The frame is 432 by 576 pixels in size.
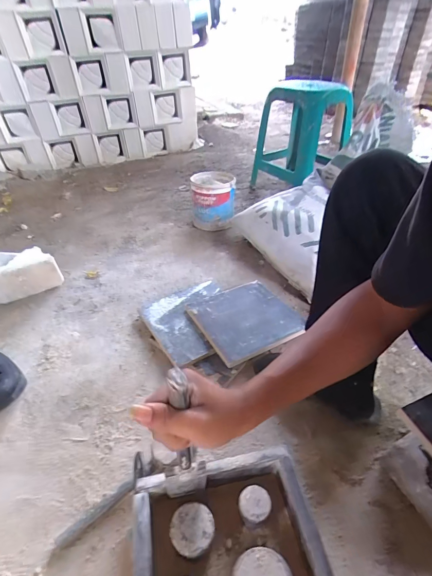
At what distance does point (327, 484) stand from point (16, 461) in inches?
22.93

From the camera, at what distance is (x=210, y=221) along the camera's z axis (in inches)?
48.77

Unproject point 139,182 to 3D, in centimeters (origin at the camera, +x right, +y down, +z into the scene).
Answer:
(-40.6, -55.7, 163.4)

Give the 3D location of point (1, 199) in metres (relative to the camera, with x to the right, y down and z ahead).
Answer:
(-1.022, -0.421, 1.479)

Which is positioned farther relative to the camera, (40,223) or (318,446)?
(40,223)

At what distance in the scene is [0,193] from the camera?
1524 millimetres

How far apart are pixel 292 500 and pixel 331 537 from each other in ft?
0.46

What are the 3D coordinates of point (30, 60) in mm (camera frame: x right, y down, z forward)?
(-827, -1013, 1382)

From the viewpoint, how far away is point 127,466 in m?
0.59

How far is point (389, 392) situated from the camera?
68.7 cm

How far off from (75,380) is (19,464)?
18.2cm

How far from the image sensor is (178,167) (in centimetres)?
180.8

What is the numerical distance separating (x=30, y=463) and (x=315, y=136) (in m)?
1.54

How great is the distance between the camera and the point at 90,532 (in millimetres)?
511

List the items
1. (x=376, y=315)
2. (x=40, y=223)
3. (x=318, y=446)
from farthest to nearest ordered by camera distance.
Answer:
1. (x=40, y=223)
2. (x=318, y=446)
3. (x=376, y=315)

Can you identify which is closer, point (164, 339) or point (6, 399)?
point (6, 399)

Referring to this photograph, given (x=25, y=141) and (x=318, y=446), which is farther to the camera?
(x=25, y=141)

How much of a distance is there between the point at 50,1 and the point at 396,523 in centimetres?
182.8

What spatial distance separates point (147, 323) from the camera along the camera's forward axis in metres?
0.84

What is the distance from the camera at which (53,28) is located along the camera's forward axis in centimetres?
121.1

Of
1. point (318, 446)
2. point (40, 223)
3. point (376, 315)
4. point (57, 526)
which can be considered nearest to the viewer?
point (376, 315)

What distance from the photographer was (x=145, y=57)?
1.75 m

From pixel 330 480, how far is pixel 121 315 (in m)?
0.64
